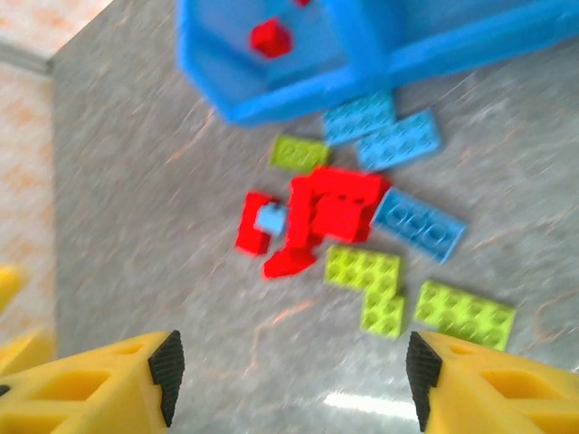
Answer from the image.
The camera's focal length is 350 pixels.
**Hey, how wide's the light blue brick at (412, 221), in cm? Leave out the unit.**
3.2

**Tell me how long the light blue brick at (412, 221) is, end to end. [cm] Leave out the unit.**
6.4

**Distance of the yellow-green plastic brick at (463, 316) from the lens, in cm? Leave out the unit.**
25.9

